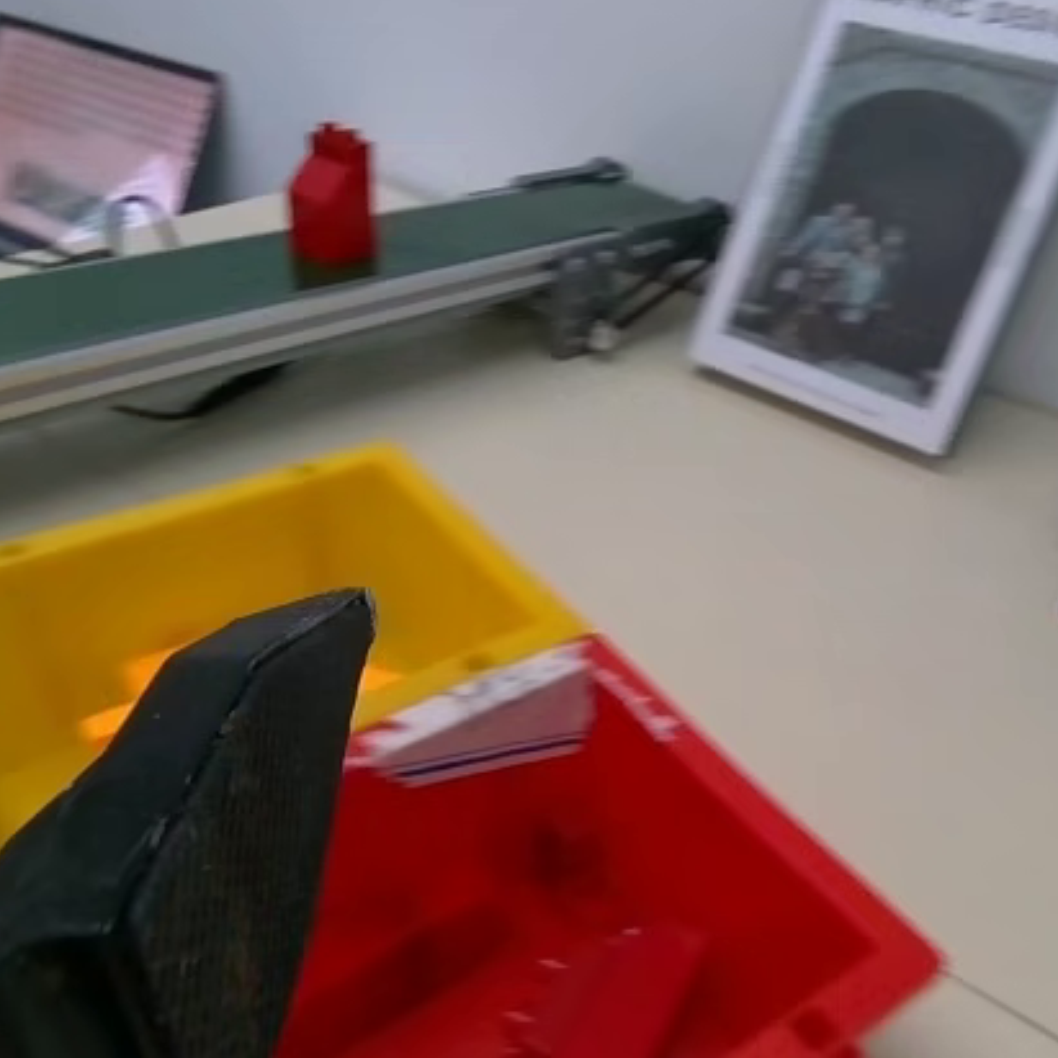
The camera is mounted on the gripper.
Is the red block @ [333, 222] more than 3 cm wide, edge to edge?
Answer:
yep
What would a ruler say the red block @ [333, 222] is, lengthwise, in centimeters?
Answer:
6.7 cm
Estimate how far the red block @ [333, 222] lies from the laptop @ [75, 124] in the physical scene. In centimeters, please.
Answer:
79.1 cm
